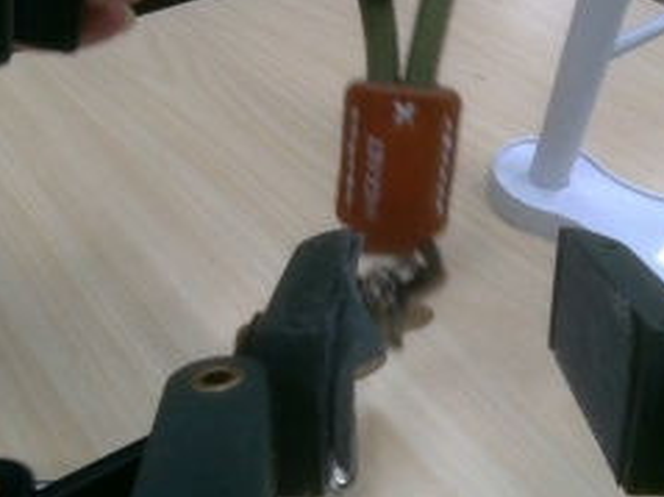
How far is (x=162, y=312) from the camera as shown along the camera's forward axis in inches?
9.88

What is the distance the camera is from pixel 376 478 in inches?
8.06

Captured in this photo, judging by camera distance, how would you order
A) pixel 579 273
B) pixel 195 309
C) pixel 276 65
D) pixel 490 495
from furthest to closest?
pixel 276 65 > pixel 195 309 > pixel 490 495 > pixel 579 273

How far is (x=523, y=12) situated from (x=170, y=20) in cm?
24.8

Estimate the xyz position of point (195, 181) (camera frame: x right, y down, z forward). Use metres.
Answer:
(-0.065, -0.033, 0.302)

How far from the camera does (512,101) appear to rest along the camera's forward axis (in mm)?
353

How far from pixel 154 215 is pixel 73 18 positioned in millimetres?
144

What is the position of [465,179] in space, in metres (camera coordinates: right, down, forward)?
(0.069, -0.036, 0.306)

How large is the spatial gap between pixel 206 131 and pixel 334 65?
0.317ft

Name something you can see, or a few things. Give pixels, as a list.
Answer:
- orange tag (398, 165)

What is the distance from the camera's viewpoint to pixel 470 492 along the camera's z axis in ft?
0.66

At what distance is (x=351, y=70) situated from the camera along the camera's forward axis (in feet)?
1.21

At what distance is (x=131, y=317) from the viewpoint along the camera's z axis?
249 mm

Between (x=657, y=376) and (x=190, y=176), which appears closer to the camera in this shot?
(x=657, y=376)

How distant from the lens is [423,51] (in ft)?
0.37

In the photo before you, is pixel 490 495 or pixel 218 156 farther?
pixel 218 156

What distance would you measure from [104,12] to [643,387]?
0.489ft

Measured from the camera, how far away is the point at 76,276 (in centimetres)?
26.3
